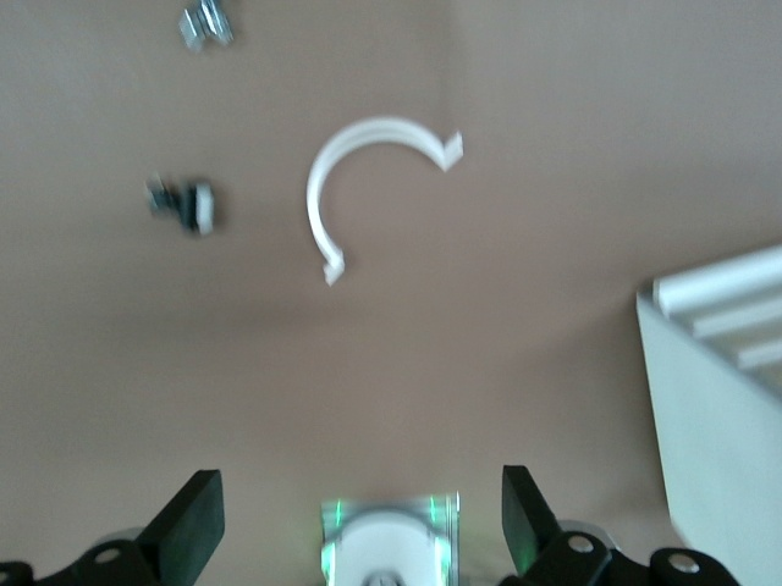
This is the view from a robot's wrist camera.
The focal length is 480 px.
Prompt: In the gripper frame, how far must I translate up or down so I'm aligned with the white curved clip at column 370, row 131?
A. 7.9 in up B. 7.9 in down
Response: A.

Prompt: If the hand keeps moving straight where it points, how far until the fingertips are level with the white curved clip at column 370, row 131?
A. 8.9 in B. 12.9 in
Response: B.

